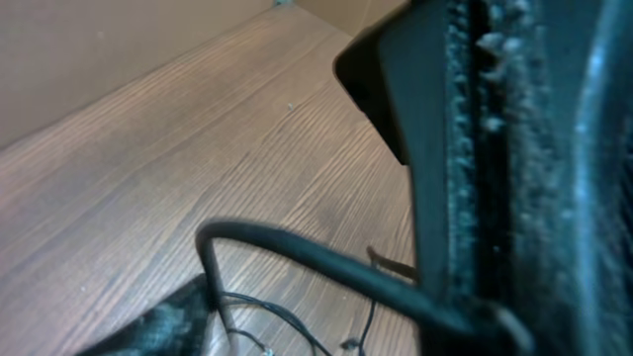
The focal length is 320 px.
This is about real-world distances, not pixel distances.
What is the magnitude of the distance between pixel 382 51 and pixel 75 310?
0.451 metres

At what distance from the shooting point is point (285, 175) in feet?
1.809

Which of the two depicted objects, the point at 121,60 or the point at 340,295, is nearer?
the point at 340,295

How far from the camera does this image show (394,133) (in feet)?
0.376

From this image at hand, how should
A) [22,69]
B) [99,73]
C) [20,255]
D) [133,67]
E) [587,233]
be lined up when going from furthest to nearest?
1. [133,67]
2. [99,73]
3. [22,69]
4. [20,255]
5. [587,233]

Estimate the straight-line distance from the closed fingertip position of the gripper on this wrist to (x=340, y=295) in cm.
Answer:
38.6

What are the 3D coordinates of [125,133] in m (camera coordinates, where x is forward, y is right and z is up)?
(0.519, -0.313, 0.073)

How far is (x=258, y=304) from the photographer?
0.419 m

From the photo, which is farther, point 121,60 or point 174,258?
point 121,60

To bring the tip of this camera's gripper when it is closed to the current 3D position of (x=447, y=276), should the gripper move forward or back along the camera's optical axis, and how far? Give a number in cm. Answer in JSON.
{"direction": "back", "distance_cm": 5.3}

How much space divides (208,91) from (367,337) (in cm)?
51.0

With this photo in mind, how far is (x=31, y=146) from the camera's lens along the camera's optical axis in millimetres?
466

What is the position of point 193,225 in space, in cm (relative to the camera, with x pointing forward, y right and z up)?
(45.9, -17.8, -6.8)

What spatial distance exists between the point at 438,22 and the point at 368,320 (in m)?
0.445

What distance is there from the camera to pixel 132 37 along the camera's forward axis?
0.532 m

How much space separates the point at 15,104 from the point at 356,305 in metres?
0.545

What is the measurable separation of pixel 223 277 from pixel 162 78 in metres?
0.406

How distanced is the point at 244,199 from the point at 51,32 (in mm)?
341

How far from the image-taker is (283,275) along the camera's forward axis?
45.1 centimetres

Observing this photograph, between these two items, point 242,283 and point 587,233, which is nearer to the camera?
point 587,233

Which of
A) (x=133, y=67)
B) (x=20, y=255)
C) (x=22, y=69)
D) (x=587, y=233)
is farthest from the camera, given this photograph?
(x=133, y=67)

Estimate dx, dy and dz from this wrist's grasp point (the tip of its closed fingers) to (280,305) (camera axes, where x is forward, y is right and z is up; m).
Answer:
(0.332, -0.048, -0.135)

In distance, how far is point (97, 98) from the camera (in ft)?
1.769

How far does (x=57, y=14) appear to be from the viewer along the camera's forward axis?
1.376 ft

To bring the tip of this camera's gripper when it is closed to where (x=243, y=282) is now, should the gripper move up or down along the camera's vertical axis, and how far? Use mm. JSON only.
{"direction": "down", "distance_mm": 106}

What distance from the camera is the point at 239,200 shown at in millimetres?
502

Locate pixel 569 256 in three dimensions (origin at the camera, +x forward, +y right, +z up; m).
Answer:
(0.034, 0.027, -0.008)
